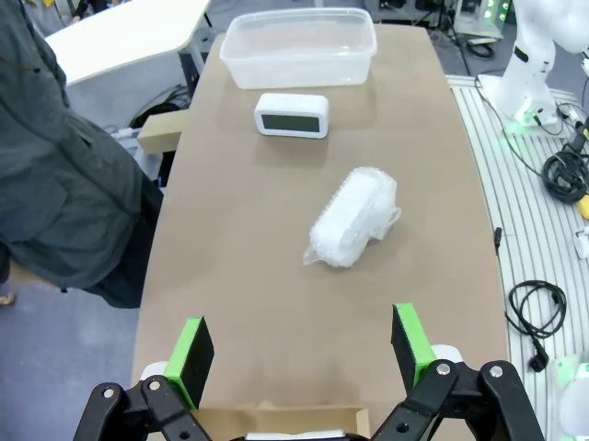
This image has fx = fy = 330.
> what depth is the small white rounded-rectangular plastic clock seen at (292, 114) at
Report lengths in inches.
About 22.9 in
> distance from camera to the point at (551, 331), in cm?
About 52.9 cm
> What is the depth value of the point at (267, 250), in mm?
About 541 mm
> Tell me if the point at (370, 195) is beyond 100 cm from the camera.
No
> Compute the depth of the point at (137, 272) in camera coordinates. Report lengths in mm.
About 794 mm
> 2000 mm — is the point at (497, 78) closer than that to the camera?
Yes
